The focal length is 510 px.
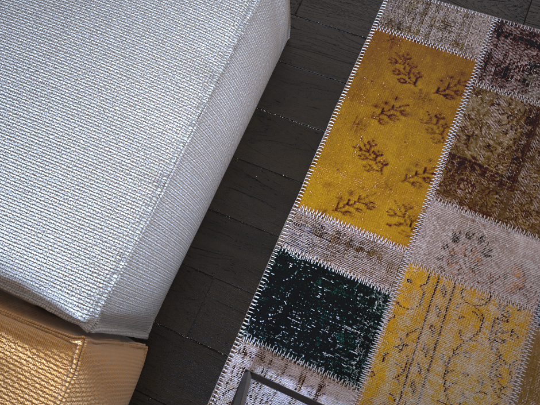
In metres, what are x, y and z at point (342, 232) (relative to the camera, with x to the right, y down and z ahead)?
(0.17, 0.07, 1.22)

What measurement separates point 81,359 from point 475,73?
1137 mm

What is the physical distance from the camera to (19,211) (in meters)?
0.90

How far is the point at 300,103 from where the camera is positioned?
52.7 inches

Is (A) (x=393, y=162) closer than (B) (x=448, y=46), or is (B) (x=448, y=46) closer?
(A) (x=393, y=162)

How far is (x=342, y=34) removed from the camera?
1.39m

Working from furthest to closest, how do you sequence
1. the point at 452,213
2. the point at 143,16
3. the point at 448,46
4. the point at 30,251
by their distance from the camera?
the point at 448,46
the point at 452,213
the point at 143,16
the point at 30,251

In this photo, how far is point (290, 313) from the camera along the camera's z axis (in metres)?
1.17

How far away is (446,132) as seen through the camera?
50.2 inches

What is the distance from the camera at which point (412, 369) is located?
3.66 feet

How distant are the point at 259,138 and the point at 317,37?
339 millimetres

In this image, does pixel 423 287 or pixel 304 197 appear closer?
pixel 423 287

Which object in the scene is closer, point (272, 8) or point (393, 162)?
point (272, 8)

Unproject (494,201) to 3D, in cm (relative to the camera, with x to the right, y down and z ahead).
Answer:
(53, 0, 122)

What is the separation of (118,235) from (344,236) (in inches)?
21.6

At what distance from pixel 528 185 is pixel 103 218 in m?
0.97

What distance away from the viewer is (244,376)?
106 centimetres

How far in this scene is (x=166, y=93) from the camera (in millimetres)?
961

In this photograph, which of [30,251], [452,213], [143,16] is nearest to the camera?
[30,251]

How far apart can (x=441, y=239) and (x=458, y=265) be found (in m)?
0.07

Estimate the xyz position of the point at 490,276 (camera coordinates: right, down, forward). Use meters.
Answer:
(0.50, 0.17, 1.16)

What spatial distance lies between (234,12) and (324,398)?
2.74 ft

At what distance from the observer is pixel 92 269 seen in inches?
34.5
